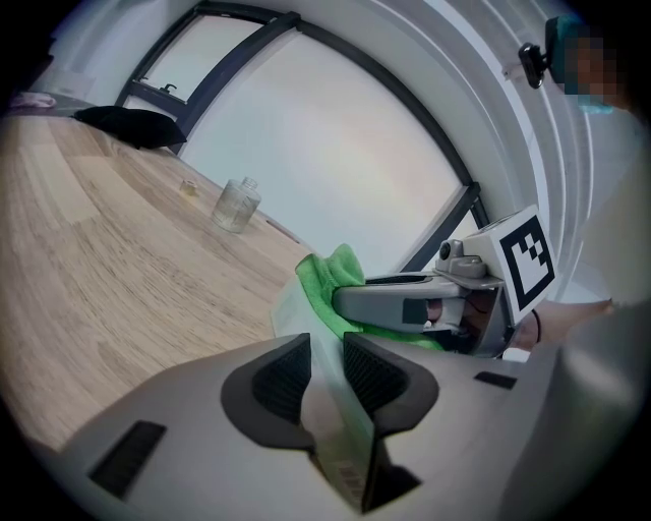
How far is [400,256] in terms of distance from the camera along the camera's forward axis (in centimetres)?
97.9

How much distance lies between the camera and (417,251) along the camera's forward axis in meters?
0.933

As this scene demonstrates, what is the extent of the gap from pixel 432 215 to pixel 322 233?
2.471 feet

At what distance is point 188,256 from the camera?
0.448ft

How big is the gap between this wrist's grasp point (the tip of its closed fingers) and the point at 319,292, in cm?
4.2

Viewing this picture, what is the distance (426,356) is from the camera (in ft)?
0.206

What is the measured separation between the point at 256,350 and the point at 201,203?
12.04 inches

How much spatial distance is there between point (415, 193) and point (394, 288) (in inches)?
38.24

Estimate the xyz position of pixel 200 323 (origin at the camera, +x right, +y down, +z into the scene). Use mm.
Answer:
(-100, 51, 98)

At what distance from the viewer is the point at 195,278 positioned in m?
0.126

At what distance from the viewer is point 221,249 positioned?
18.9 cm

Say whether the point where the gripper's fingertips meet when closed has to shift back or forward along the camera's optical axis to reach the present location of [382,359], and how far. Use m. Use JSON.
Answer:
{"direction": "back", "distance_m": 0.041}

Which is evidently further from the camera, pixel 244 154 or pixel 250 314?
pixel 244 154

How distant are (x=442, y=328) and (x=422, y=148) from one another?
1075 millimetres

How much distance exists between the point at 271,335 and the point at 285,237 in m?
0.326

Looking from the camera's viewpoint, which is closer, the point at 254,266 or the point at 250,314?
the point at 250,314

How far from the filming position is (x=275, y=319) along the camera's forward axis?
15.6 centimetres

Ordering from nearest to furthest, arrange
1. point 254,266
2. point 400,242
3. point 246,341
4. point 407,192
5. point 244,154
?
point 246,341
point 254,266
point 244,154
point 407,192
point 400,242

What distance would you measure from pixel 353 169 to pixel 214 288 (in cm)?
83.7

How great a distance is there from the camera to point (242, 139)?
623 millimetres

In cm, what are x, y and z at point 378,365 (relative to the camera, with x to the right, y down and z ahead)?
(2.9, 5.7, 7.1)

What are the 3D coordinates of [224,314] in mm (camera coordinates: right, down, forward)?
(-92, 50, 121)

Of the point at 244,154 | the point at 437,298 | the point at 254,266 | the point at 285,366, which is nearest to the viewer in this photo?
the point at 285,366

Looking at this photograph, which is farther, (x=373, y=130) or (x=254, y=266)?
(x=373, y=130)

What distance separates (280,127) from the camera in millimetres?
624

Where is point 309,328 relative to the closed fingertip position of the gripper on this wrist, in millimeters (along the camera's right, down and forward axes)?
(-21, 5, 14)

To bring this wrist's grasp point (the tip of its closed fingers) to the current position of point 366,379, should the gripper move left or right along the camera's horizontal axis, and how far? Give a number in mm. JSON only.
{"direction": "right", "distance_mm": 18}
